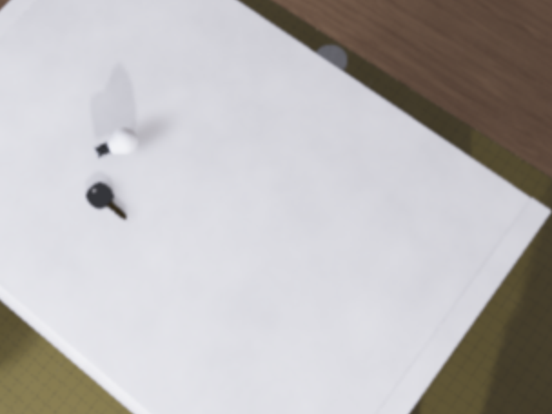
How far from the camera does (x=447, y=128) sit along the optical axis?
109.6 cm

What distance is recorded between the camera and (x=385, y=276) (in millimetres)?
720

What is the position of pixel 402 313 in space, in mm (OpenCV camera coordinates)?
(94, 80, 712)

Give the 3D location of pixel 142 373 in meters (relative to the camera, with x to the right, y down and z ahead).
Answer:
(-0.100, 0.124, 0.686)

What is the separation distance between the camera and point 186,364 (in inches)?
27.16

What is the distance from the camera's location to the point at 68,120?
0.748 meters

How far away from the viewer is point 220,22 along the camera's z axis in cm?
78.4

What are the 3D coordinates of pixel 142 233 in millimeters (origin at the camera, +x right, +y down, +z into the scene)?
(-105, 21, 720)

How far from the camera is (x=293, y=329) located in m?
0.703

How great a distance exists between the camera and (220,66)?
771 millimetres

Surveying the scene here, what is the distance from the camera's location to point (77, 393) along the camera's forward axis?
0.974 m

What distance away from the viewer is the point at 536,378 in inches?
39.67
